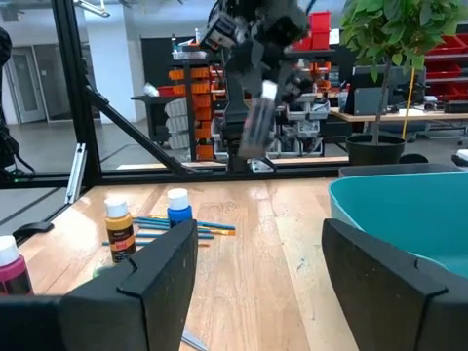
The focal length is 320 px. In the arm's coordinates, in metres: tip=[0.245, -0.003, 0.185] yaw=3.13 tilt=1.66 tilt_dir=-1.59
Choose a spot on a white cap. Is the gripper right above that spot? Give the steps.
White cap: pixel (0, 249)
Spot straight below the gripper: below the picture
Error right in the picture ≈ -0.201 m
Error up in the picture ≈ 0.133 m
Picture right, in the arm's axes = (cos(yaw), sin(yaw)) = (cos(3.13), sin(3.13)) = (-1.000, 0.012)
Picture up, in the arm's axes = (-sin(yaw), cos(yaw)) = (-0.012, -1.000)
Move = error right × picture right + error up × picture up = -0.201 × (-1.000, 0.012) + 0.133 × (-0.012, -1.000) = (0.199, -0.135) m
Goal = tip + move = (0.245, -0.003) + (0.199, -0.135) = (0.444, -0.138) m
Length of the move = √(0.199² + (-0.135)²) = 0.240 m
Lined up (within 0.02 m)? 0.240 ≥ 0.02, so no
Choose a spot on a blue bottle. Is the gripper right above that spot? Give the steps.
Blue bottle: pixel (180, 210)
Spot straight below the gripper: below the picture
Error right in the picture ≈ -0.077 m
Error up in the picture ≈ 0.290 m
Picture right, in the arm's axes = (cos(yaw), sin(yaw)) = (cos(3.13), sin(3.13)) = (-1.000, 0.012)
Picture up, in the arm's axes = (-sin(yaw), cos(yaw)) = (-0.012, -1.000)
Move = error right × picture right + error up × picture up = -0.077 × (-1.000, 0.012) + 0.290 × (-0.012, -1.000) = (0.074, -0.291) m
Goal = tip + move = (0.245, -0.003) + (0.074, -0.291) = (0.319, -0.294) m
Length of the move = √(0.074² + (-0.291)²) = 0.300 m
Lined up (within 0.02 m)? 0.300 ≥ 0.02, so no
